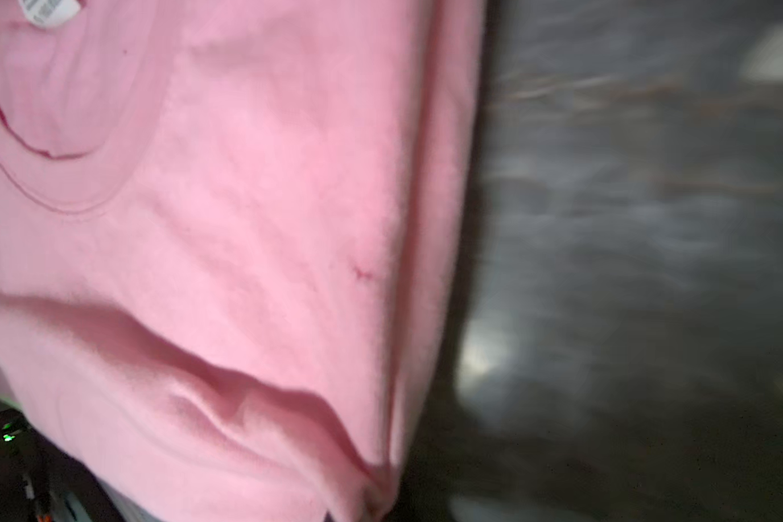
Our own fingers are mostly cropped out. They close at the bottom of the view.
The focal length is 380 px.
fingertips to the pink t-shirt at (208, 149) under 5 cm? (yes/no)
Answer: no
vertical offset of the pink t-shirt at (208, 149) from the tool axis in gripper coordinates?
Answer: up by 7.3 cm
